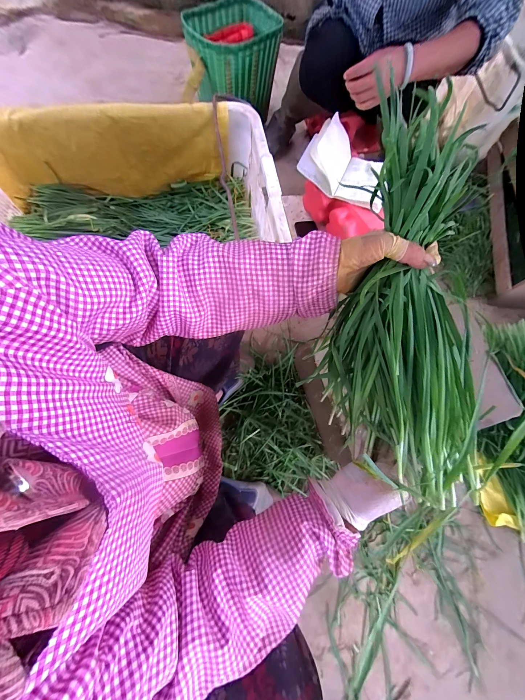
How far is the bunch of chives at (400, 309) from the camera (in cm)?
29.8
